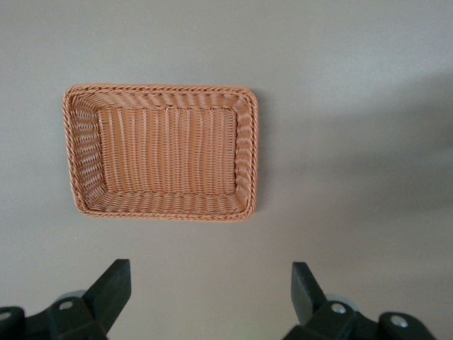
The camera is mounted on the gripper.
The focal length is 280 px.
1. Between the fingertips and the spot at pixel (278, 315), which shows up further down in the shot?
the spot at pixel (278, 315)
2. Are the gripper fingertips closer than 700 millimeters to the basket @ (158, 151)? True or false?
true
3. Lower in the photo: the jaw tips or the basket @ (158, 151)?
the jaw tips
